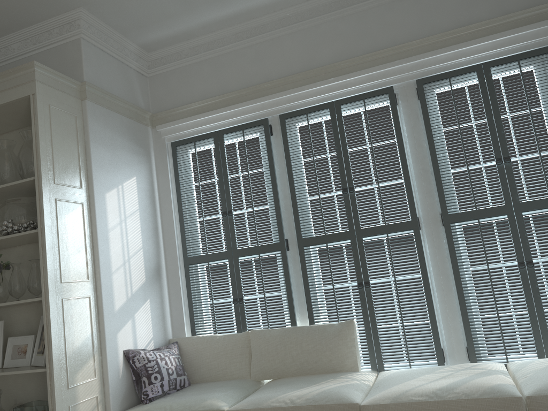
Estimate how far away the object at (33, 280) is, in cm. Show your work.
Opposite edges: (33, 259), (35, 296)
Actual size ≈ 24.0 cm
Size in pixels = √((35 − 33)² + (296 − 259)²) = 37 px
Focal length ≈ 470 px
Depth = focal length × actual size ÷ size in pixels = 470 × 24.0 ÷ 37 = 304.9 cm
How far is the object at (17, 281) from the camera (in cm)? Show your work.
Opposite edges: (14, 263), (18, 300)
Actual size ≈ 24.5 cm
Size in pixels = √((18 − 14)² + (300 − 263)²) = 37 px
Depth = focal length × actual size ÷ size in pixels = 470 × 24.5 ÷ 37 = 311.2 cm
